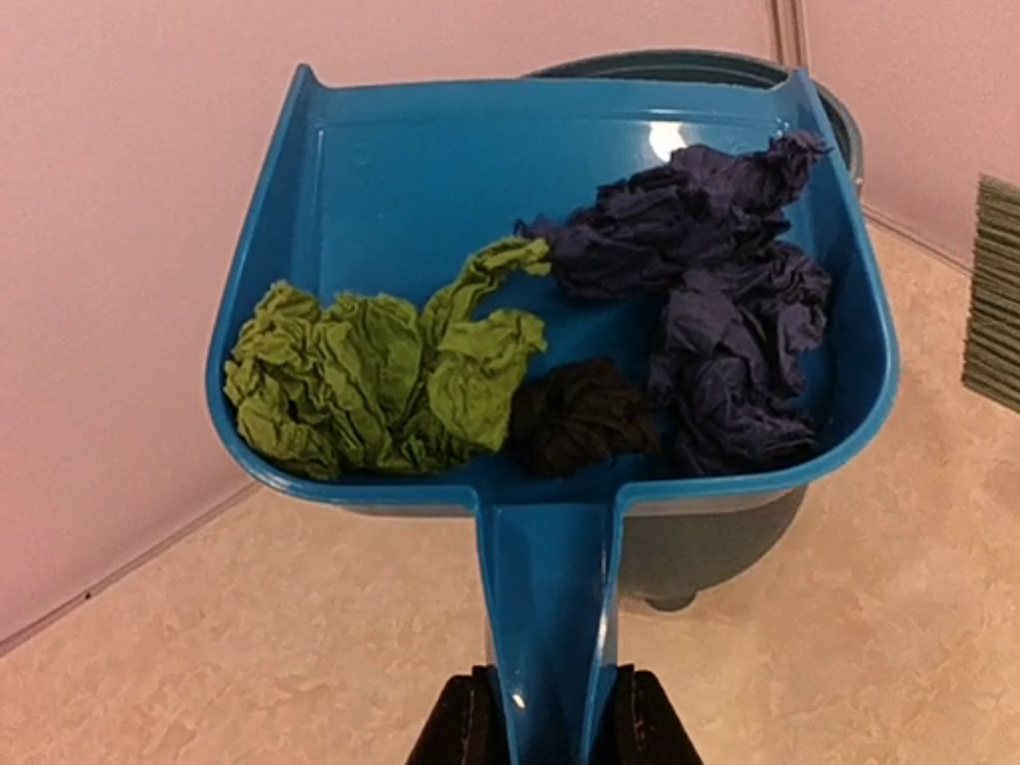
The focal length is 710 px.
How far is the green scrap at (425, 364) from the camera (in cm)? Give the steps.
Physical span ≈ 5.3 cm
Endpoints: (233, 402), (544, 341)
Apparent span = sqrt((544 - 233)^2 + (402 - 341)^2) = 317 px
Distance = focal length * physical span / apparent span = 710 * 5.3 / 317 = 11.9 cm
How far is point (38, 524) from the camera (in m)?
0.530
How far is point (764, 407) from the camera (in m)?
0.112
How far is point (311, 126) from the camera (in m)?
0.153
